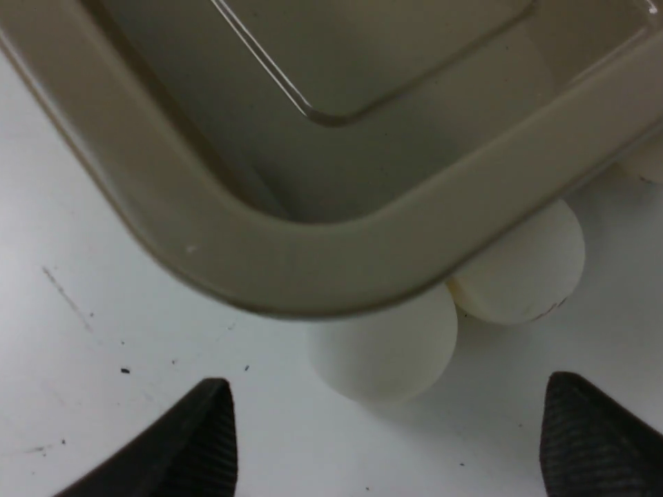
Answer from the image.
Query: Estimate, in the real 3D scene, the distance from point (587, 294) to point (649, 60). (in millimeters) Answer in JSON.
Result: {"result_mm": 99}
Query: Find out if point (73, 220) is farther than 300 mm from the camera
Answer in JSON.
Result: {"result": false}
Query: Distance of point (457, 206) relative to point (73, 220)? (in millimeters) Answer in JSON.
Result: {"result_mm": 131}
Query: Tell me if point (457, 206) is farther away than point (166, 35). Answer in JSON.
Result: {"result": false}
